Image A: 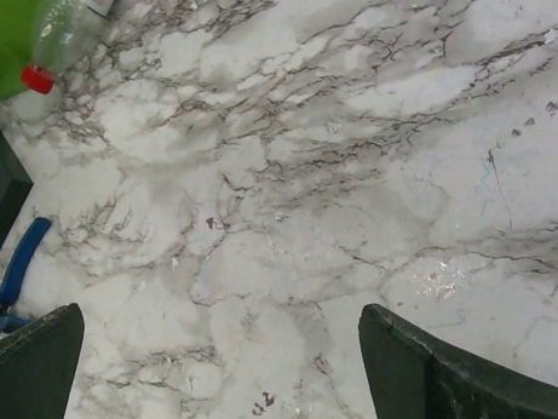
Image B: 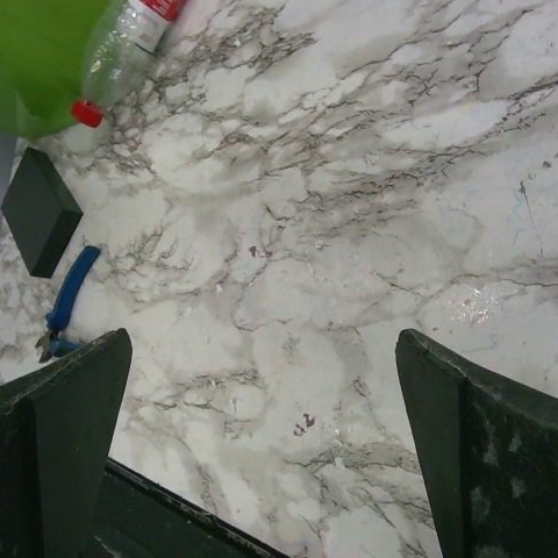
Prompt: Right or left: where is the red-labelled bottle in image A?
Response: left

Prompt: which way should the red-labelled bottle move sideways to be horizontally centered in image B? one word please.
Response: right

